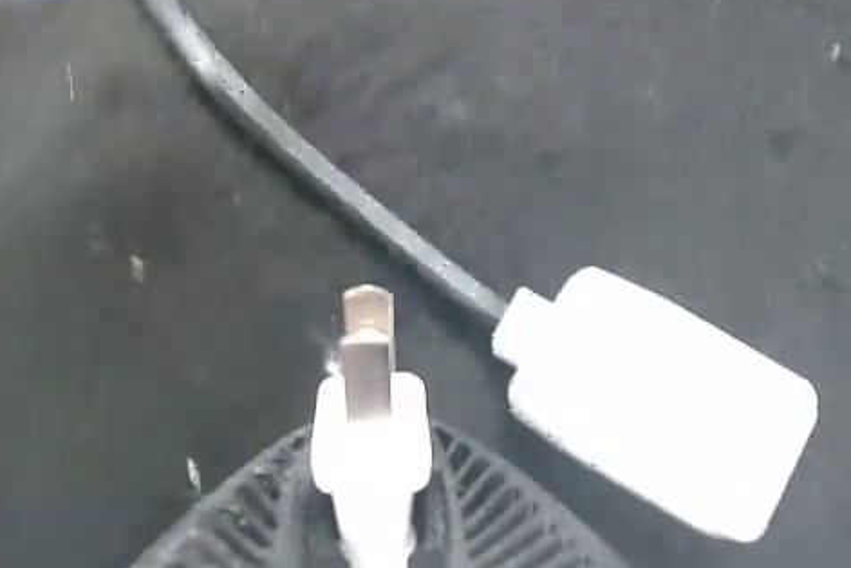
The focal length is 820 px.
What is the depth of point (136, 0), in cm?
16.9
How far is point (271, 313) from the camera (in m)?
0.162
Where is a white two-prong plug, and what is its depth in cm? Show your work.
Position in the image: (371, 424)
Opposite edges: (311, 468), (430, 468)
Size in the image = 430 - 311 = 119 px
Physical size ~ 1.7 cm
Depth = focal length * physical size / size in the image = 820 * 1.7 / 119 = 11.7 cm
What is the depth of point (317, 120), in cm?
16.8
